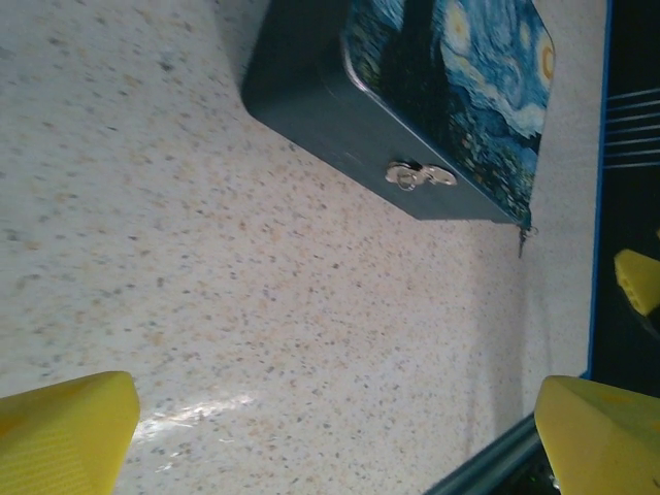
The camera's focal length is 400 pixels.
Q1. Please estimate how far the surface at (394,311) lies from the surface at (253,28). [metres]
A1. 0.196 metres

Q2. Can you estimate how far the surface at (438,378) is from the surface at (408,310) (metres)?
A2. 0.075 metres

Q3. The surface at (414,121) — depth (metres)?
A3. 0.166 metres

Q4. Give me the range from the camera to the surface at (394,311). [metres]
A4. 0.284 metres

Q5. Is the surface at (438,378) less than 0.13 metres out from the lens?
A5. no

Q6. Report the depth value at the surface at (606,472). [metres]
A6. 0.071 metres

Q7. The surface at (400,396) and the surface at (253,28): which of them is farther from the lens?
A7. the surface at (400,396)

